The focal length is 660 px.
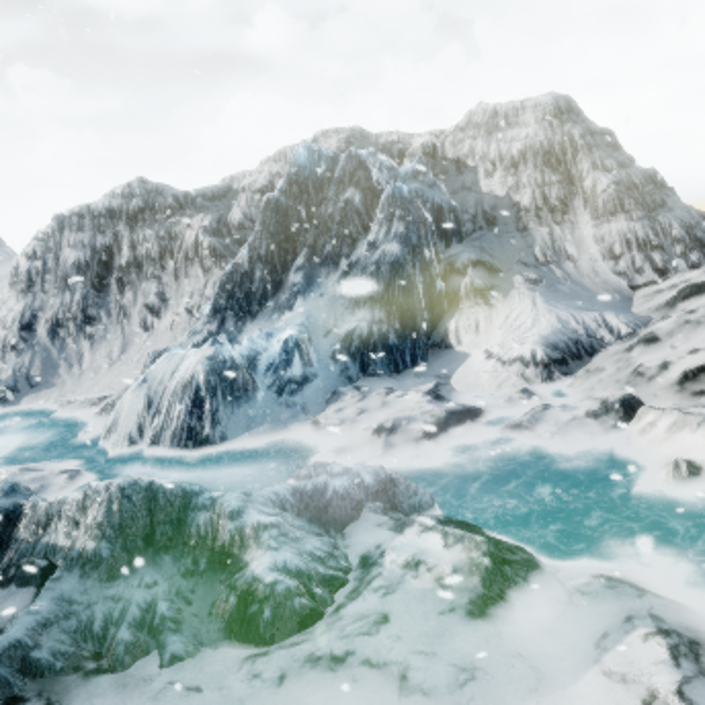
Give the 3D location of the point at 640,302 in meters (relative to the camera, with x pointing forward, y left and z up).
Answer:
(13.67, -6.23, 1.08)

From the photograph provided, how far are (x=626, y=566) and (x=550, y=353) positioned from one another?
19.8 ft

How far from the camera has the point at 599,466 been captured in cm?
803

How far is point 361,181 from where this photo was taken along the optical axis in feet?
56.4

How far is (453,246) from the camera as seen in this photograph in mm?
15844

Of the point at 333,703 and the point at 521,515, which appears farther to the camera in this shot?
the point at 521,515

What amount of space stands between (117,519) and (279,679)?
2.31 m

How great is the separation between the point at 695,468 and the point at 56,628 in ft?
21.1

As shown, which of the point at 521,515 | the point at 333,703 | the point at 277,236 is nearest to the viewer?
the point at 333,703

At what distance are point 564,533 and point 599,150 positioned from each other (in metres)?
12.7

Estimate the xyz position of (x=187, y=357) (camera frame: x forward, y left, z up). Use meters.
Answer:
(12.53, 3.02, -0.11)

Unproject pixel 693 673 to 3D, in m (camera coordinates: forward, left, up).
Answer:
(4.14, -2.29, -2.14)

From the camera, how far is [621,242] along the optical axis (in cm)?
1494

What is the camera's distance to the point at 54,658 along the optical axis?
5298 mm

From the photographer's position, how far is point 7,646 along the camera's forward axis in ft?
17.2

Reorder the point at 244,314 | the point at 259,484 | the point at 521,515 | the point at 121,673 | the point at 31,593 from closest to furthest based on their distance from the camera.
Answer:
the point at 121,673 → the point at 31,593 → the point at 521,515 → the point at 259,484 → the point at 244,314

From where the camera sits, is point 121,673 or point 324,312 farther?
point 324,312

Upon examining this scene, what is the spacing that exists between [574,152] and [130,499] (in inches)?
569

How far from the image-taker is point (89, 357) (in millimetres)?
18131

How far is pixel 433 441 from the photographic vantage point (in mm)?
9364

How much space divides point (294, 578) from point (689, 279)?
11.2 meters

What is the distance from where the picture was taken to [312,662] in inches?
198

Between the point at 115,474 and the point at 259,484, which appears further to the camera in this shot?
the point at 115,474
